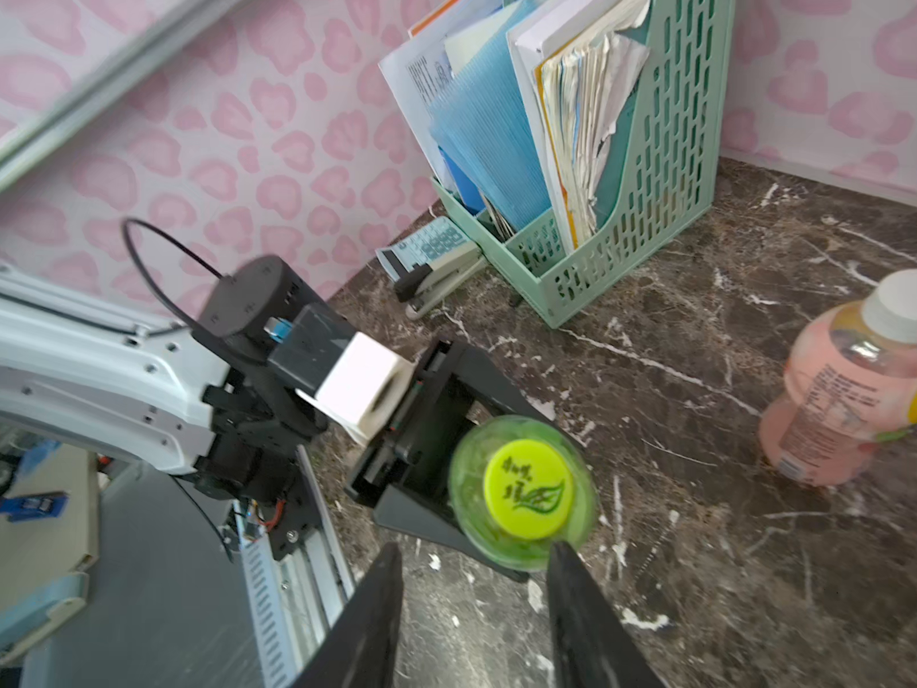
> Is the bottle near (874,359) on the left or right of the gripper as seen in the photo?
Right.
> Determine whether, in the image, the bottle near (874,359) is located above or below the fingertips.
Above.
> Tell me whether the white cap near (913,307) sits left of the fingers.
No.
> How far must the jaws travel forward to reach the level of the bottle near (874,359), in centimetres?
11.8 centimetres.
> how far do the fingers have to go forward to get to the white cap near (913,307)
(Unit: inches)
4.3 inches.
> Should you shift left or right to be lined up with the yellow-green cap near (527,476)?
Right.
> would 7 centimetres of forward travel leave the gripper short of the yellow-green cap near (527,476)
No.
